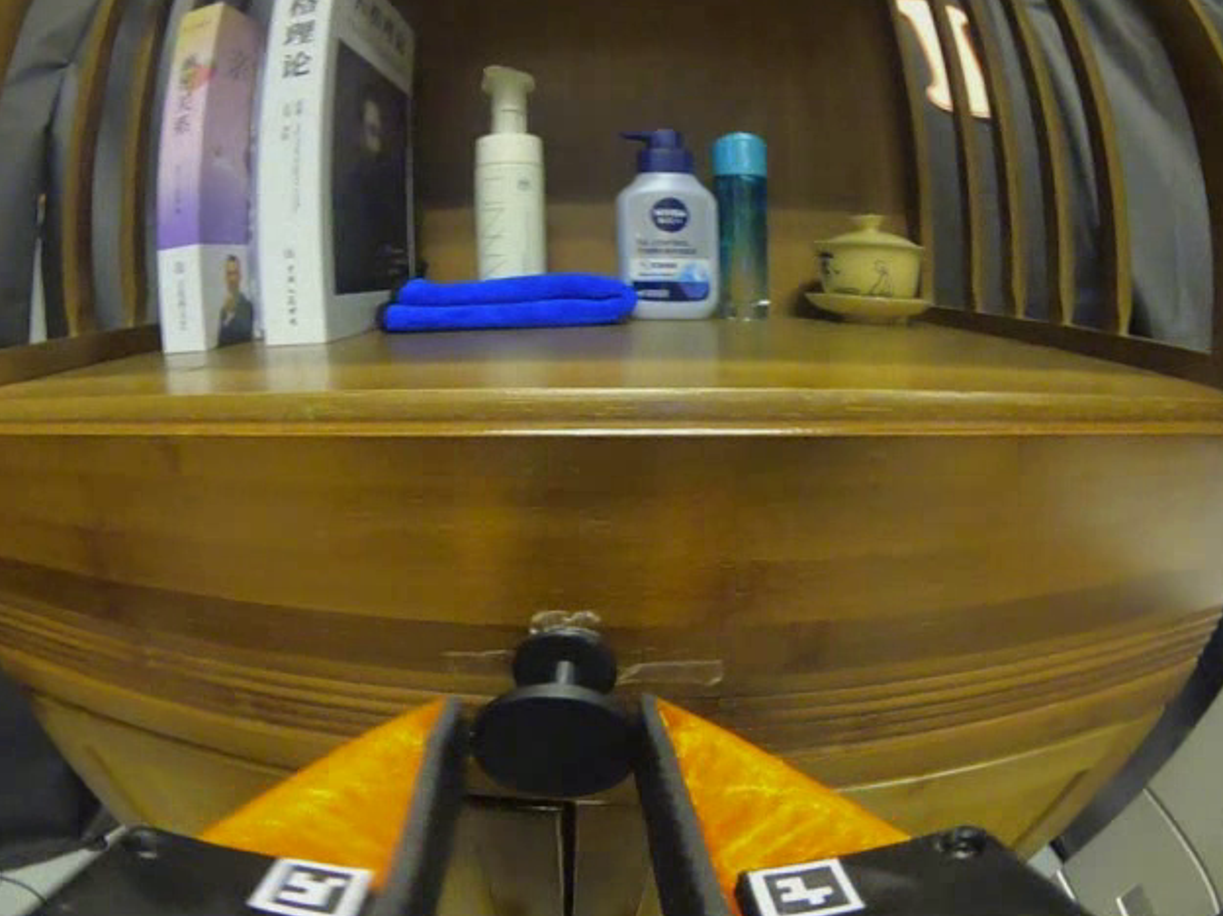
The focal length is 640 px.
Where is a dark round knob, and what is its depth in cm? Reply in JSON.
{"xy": [552, 731], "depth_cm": 12.6}
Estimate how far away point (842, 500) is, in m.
0.153
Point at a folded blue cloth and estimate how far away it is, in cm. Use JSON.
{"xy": [509, 294], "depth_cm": 33.2}
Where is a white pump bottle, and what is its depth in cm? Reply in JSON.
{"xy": [509, 177], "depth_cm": 36.6}
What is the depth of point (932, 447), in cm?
14.7
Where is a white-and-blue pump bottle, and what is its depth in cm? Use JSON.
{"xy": [668, 228], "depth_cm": 36.0}
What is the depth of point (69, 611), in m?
0.184
